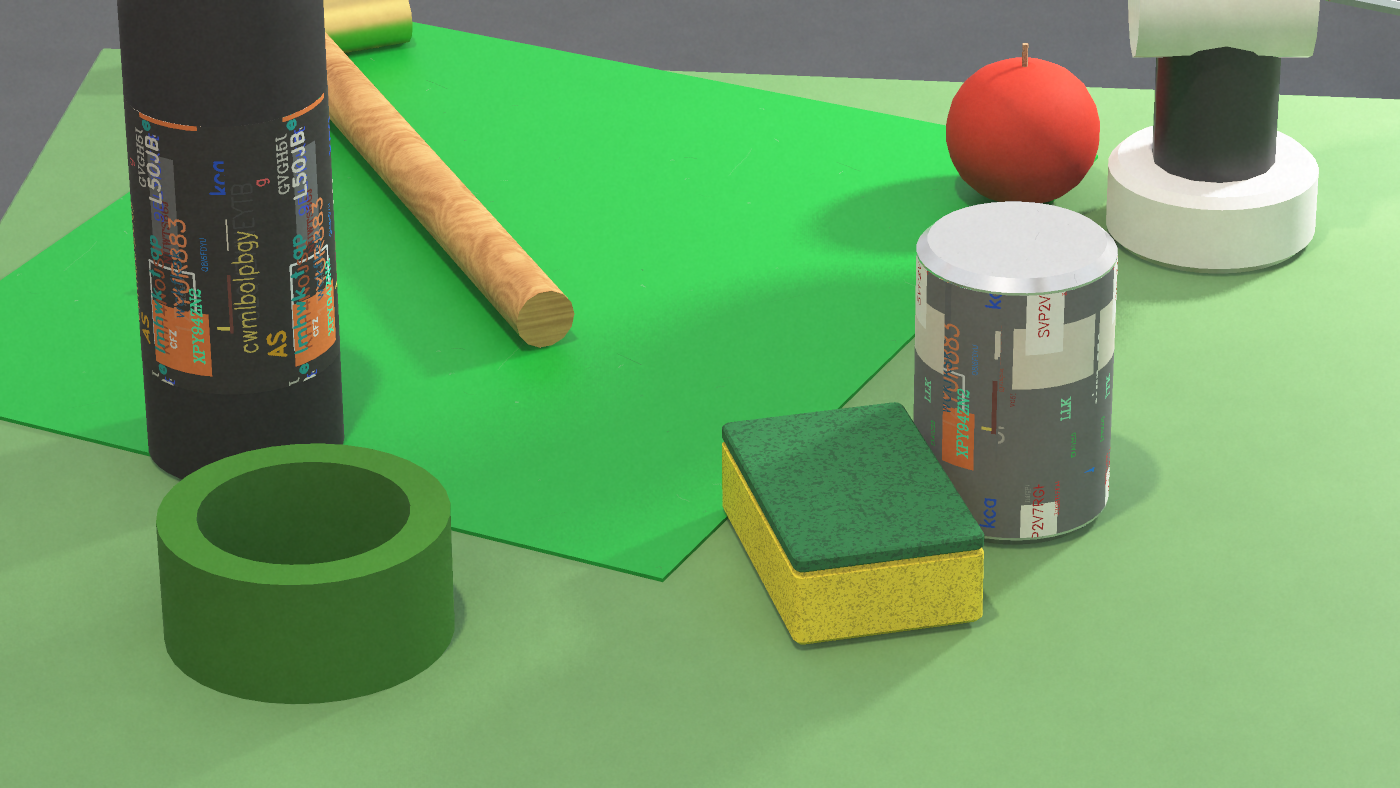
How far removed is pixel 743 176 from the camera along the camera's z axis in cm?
198.3

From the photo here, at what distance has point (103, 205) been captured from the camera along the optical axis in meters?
1.965

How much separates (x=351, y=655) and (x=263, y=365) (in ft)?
0.539

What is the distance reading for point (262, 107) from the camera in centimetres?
166.5

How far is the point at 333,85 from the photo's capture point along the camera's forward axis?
2.018 m

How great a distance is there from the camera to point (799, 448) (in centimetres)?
168.1

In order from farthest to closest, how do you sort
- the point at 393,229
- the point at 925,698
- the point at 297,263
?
the point at 393,229 → the point at 297,263 → the point at 925,698

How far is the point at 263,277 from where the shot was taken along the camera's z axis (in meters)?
1.695

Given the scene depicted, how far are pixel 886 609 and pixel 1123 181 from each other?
1.121 feet

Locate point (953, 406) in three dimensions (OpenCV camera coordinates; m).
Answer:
(0.093, 0.005, 1.672)

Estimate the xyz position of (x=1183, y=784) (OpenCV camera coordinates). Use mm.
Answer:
(164, 133, 1544)

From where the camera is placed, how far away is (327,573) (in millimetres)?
1580

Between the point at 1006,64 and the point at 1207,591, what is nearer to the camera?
the point at 1207,591

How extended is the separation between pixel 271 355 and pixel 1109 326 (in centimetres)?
31.4

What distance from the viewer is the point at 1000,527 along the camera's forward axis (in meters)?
1.686

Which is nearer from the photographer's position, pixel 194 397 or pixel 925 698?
pixel 925 698

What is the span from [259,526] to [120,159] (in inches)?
15.43
